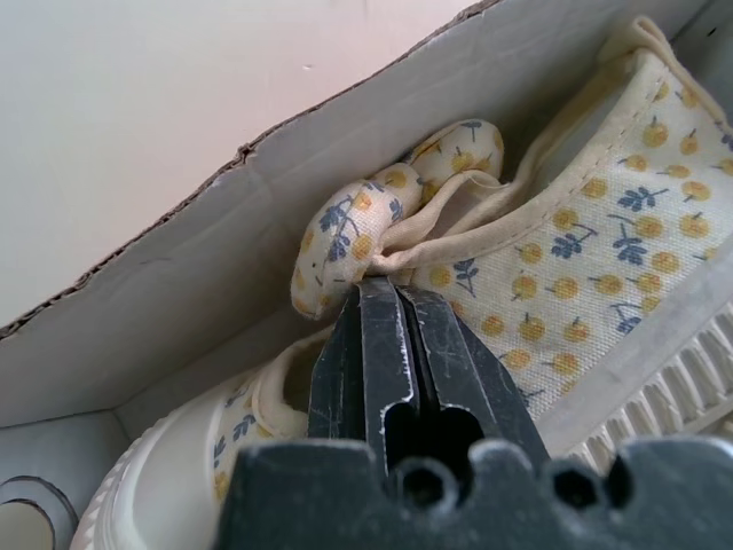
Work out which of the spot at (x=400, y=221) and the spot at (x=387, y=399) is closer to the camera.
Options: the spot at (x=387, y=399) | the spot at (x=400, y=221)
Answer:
the spot at (x=387, y=399)
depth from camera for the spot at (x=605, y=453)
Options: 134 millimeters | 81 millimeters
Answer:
81 millimeters
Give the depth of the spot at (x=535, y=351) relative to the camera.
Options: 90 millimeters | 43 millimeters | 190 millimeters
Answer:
90 millimeters
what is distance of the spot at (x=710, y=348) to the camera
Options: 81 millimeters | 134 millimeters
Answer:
81 millimeters
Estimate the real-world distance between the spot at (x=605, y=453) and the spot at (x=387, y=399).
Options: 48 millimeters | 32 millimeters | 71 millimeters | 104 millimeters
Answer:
48 millimeters
